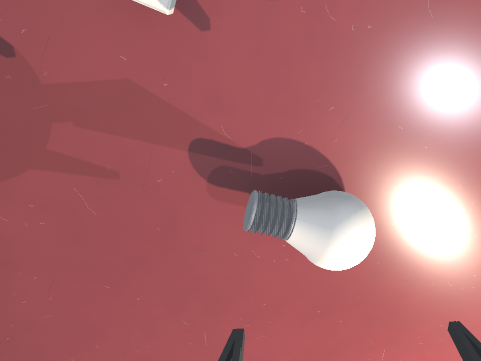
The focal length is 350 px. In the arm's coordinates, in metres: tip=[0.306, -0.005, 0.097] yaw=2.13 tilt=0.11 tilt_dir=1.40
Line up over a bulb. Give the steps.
Bulb: pixel (316, 226)
Where the gripper would land: (317, 234)
Error right in the picture ≈ 0.000 m
Error up in the picture ≈ 0.005 m
Picture right, in the arm's axes = (cos(yaw), sin(yaw)) = (cos(2.13), sin(2.13)) = (-0.531, 0.848)
Picture up, in the arm's axes = (-sin(yaw), cos(yaw)) = (-0.848, -0.531)
Move = error right · picture right + error up · picture up = 0.000 · (-0.531, 0.848) + 0.005 · (-0.848, -0.531) = (-0.004, -0.003) m
Goal = tip + move = (0.306, -0.005) + (-0.004, -0.003) = (0.302, -0.008) m
Distance to move = √((-0.004)² + (-0.003)²) = 0.005 m
Already lined up (within 0.02 m)? 0.005 < 0.02, so yes
